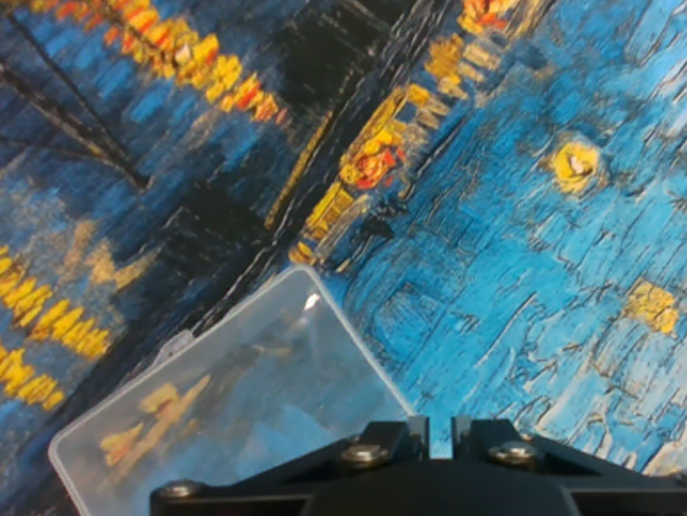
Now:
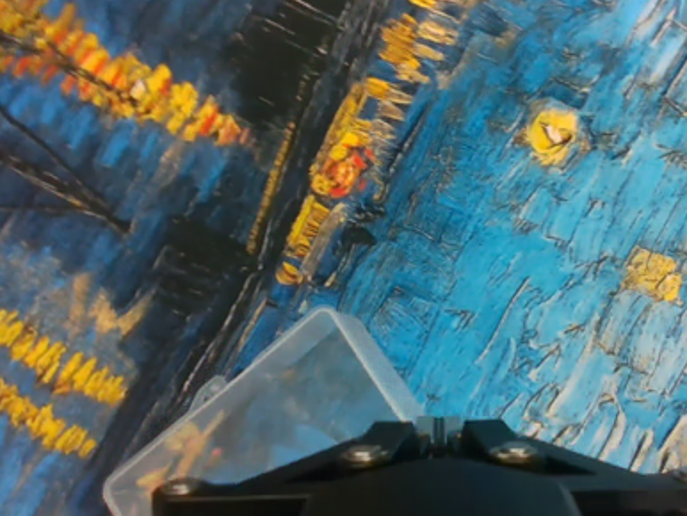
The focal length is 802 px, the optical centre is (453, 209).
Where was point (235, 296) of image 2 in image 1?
[244, 267]
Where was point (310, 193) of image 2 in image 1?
[337, 180]
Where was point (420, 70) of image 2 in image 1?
[461, 86]
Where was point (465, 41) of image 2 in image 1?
[506, 69]
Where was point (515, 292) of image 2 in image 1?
[521, 305]
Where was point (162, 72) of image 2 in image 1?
[211, 42]
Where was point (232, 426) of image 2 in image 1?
[216, 397]
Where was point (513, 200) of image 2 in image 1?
[531, 219]
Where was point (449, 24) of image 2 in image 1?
[493, 51]
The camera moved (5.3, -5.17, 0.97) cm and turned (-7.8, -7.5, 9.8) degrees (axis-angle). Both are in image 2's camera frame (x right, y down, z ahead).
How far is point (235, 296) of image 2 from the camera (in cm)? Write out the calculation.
Same point in image 1: (244, 267)
Lens distortion: small
Corrected for the turn = (244, 267) rotated by (7.8, 7.5, -9.8) degrees = (356, 183)
Disparity in x = 356 − 235 = 121 px
Pixels from centre = 356 − 453 = -97 px
Depth = (focal length × move right − pixels from centre × move ahead) / disparity = (802 × 5.3 − (-97) × 0.97) / 121 = (4250.6 − (-94.09)) / 121 = 4344.69 / 121 = 35.9 cm
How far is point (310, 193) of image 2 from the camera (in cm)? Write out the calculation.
Same point in image 1: (337, 180)
Lens distortion: small
Corrected for the turn = (337, 180) rotated by (7.8, 7.5, -9.8) degrees = (429, 82)
Disparity in x = 429 − 310 = 119 px
Pixels from centre = 429 − 453 = -24 px
Depth = (focal length × move right − pixels from centre × move ahead) / disparity = (802 × 5.3 − (-24) × 0.97) / 119 = (4250.6 − (-23.28)) / 119 = 4273.88 / 119 = 35.9 cm
